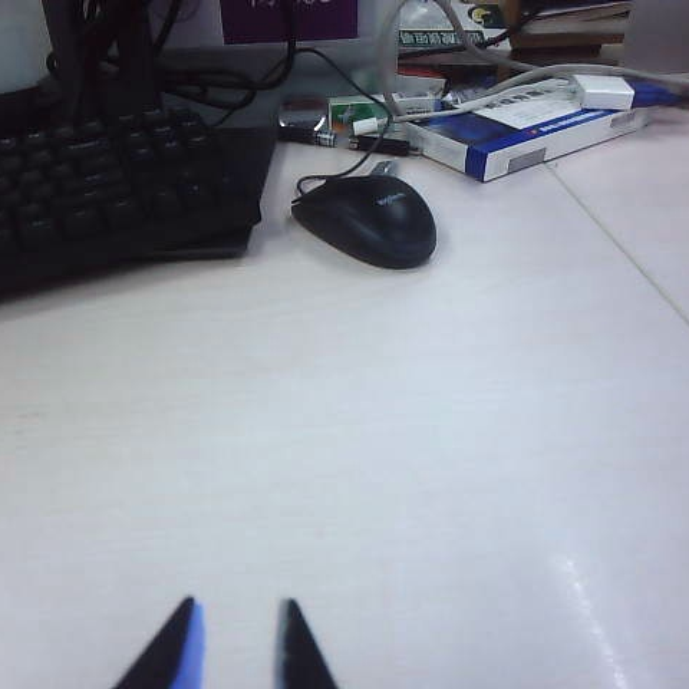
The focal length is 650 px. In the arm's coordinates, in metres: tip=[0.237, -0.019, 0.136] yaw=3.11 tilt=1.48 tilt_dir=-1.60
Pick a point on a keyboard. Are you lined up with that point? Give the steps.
Keyboard: at (35, 194)
Going straight down, the gripper lands: below the picture
Error right in the picture ≈ -0.157 m
Error up in the picture ≈ 0.314 m
Picture right, in the arm's axes = (cos(yaw), sin(yaw)) = (cos(3.11), sin(3.11)) = (-1.000, 0.032)
Picture up, in the arm's axes = (-sin(yaw), cos(yaw)) = (-0.032, -1.000)
Move = error right × picture right + error up × picture up = -0.157 × (-1.000, 0.032) + 0.314 × (-0.032, -1.000) = (0.147, -0.319) m
New position = tip + move = (0.237, -0.019) + (0.147, -0.319) = (0.384, -0.338) m
Distance to move = √(0.147² + (-0.319)²) = 0.351 m
Lined up (within 0.02 m)? 0.351 ≥ 0.02, so no
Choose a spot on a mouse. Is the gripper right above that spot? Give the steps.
Mouse: at (366, 221)
Going straight down, the gripper lands: below the picture
Error right in the picture ≈ 0.038 m
Error up in the picture ≈ 0.309 m
Picture right, in the arm's axes = (cos(yaw), sin(yaw)) = (cos(3.11), sin(3.11)) = (-1.000, 0.032)
Picture up, in the arm's axes = (-sin(yaw), cos(yaw)) = (-0.032, -1.000)
Move = error right × picture right + error up × picture up = 0.038 × (-1.000, 0.032) + 0.309 × (-0.032, -1.000) = (-0.048, -0.308) m
New position = tip + move = (0.237, -0.019) + (-0.048, -0.308) = (0.189, -0.327) m
Distance to move = √((-0.048)² + (-0.308)²) = 0.312 m
Lined up (within 0.02 m)? 0.312 ≥ 0.02, so no
